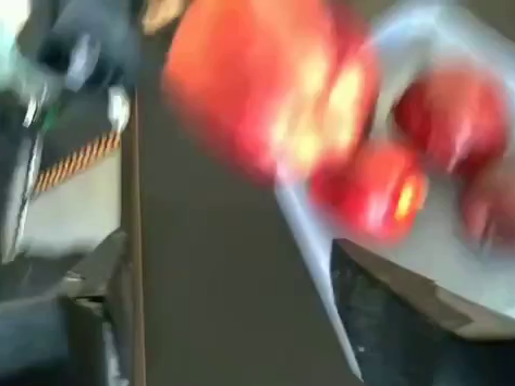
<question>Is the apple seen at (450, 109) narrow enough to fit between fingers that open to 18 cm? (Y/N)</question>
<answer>Y</answer>
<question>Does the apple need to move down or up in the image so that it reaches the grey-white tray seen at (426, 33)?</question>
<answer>up</answer>
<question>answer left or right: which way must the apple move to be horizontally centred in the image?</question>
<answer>left</answer>
